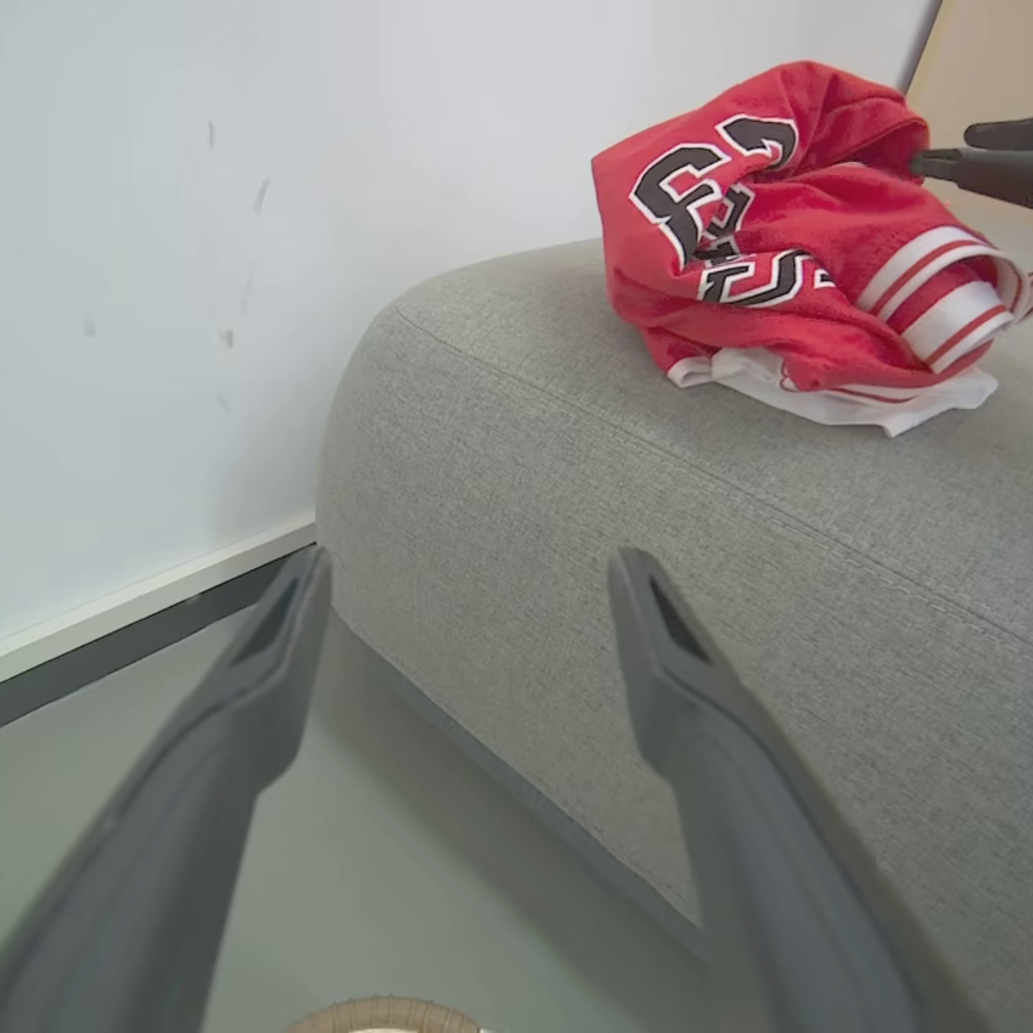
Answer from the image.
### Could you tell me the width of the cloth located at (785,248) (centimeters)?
17.8 centimeters.

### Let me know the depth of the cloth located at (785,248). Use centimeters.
28.4 centimeters.

